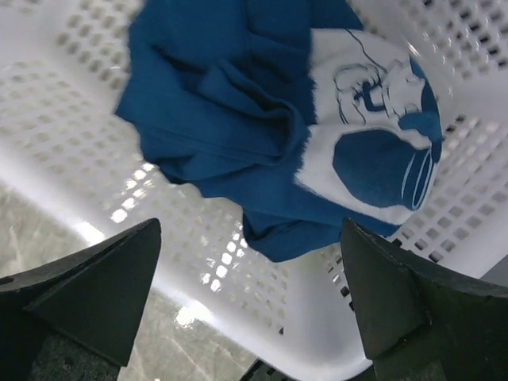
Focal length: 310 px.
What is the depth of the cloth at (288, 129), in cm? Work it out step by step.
Physical span ≈ 23.4 cm
Opposite edges: (129, 42), (422, 202)
Span in pixels = √((422 − 129)² + (202 − 42)²) = 334 px
Depth = focal length × physical span ÷ span in pixels = 310 × 23.4 ÷ 334 = 21.7 cm
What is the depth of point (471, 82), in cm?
21.9
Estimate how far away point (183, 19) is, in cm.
20.0
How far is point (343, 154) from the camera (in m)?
0.216
